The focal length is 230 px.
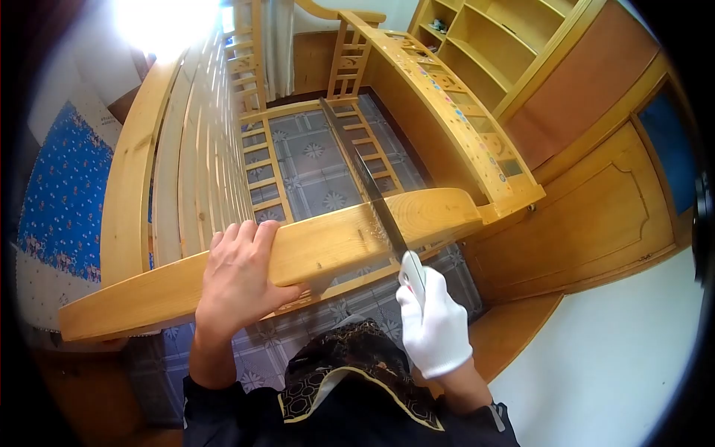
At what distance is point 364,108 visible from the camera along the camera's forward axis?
2.44 metres

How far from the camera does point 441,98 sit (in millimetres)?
936

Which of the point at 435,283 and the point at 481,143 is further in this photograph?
the point at 481,143

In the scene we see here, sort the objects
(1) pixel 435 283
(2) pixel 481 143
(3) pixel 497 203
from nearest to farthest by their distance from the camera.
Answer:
(1) pixel 435 283 → (3) pixel 497 203 → (2) pixel 481 143

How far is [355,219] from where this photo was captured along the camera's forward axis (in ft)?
0.95

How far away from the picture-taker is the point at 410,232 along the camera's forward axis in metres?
0.30

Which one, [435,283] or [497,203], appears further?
[497,203]

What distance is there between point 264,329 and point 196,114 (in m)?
1.50

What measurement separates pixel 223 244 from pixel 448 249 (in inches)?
81.17

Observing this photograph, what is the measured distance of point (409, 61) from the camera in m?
1.03

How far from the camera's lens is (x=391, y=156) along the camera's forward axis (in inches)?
89.66

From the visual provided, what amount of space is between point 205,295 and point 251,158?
214.7 centimetres

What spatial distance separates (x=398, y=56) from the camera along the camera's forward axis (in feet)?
3.36

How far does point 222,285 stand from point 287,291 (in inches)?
2.97

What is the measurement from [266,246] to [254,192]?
1.90m

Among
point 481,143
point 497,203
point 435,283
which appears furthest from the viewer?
point 481,143

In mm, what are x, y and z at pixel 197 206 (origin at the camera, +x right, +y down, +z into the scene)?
(-467, -66, 531)

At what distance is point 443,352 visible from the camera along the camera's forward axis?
20.5 centimetres

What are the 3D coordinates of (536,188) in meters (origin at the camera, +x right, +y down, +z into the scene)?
(0.854, -0.203, 0.871)

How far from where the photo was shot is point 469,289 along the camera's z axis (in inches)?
76.04

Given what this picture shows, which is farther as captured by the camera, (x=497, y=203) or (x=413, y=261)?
(x=497, y=203)

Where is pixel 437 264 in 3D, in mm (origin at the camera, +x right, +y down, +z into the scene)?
(688, 311, 1978)

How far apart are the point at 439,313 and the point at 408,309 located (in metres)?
0.04
